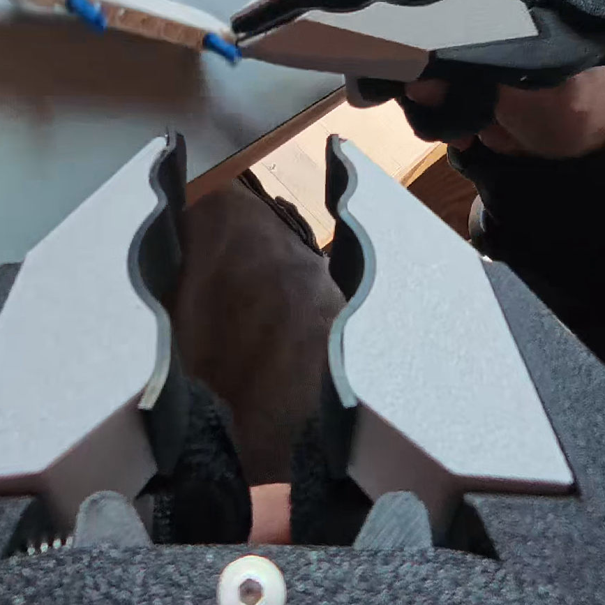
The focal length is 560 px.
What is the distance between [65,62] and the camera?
0.532ft

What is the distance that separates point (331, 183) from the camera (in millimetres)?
128

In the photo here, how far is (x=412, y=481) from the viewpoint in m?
0.07

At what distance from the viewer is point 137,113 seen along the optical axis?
17.1 centimetres

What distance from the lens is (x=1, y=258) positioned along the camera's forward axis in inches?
4.98

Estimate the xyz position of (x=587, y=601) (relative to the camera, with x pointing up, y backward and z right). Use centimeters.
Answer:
(-2.7, -6.1, 2.6)

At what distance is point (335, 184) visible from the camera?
126 mm

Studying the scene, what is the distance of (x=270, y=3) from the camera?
17.9cm

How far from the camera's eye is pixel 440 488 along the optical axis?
0.07 meters

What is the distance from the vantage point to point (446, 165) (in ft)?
2.81
